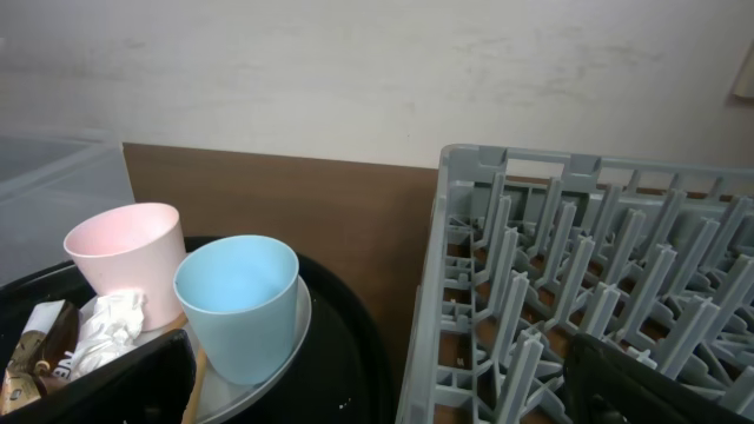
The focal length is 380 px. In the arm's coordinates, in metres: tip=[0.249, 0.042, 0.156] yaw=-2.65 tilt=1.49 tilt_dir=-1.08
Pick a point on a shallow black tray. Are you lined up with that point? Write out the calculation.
Shallow black tray: at (333, 389)
Spot straight below the gripper: below the picture
Gap right in the picture ≈ -0.027 m
Gap up in the picture ≈ 0.106 m
Picture right, in the arm's axes = (cos(yaw), sin(yaw)) = (cos(-2.65), sin(-2.65)) = (-0.882, -0.472)
Picture up, in the arm's axes = (-sin(yaw), cos(yaw)) = (0.472, -0.882)
Move = gap right × picture right + gap up × picture up = -0.027 × (-0.882, -0.472) + 0.106 × (0.472, -0.882) = (0.074, -0.081) m
Target = tip + move = (0.249, 0.042) + (0.074, -0.081) = (0.323, -0.039) m
Length of the move = √(0.074² + (-0.081)²) = 0.110 m
Lined up (within 0.02 m)? 0.110 ≥ 0.02, so no
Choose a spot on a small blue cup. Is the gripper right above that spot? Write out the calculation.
Small blue cup: at (237, 277)
Spot straight below the gripper: below the picture
Gap right in the picture ≈ -0.099 m
Gap up in the picture ≈ 0.152 m
Picture right, in the arm's axes = (cos(yaw), sin(yaw)) = (cos(-2.65), sin(-2.65)) = (-0.882, -0.472)
Picture up, in the arm's axes = (-sin(yaw), cos(yaw)) = (0.472, -0.882)
Move = gap right × picture right + gap up × picture up = -0.099 × (-0.882, -0.472) + 0.152 × (0.472, -0.882) = (0.159, -0.087) m
Target = tip + move = (0.249, 0.042) + (0.159, -0.087) = (0.408, -0.045) m
Length of the move = √(0.159² + (-0.087)²) = 0.181 m
Lined up (within 0.02 m)? 0.181 ≥ 0.02, so no
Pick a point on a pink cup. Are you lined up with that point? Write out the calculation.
Pink cup: at (126, 237)
Spot straight below the gripper: below the picture
Gap right in the picture ≈ -0.205 m
Gap up in the picture ≈ 0.196 m
Picture right, in the arm's axes = (cos(yaw), sin(yaw)) = (cos(-2.65), sin(-2.65)) = (-0.882, -0.472)
Picture up, in the arm's axes = (-sin(yaw), cos(yaw)) = (0.472, -0.882)
Move = gap right × picture right + gap up × picture up = -0.205 × (-0.882, -0.472) + 0.196 × (0.472, -0.882) = (0.273, -0.076) m
Target = tip + move = (0.249, 0.042) + (0.273, -0.076) = (0.522, -0.034) m
Length of the move = √(0.273² + (-0.076)²) = 0.283 m
Lined up (within 0.02 m)? 0.283 ≥ 0.02, so no
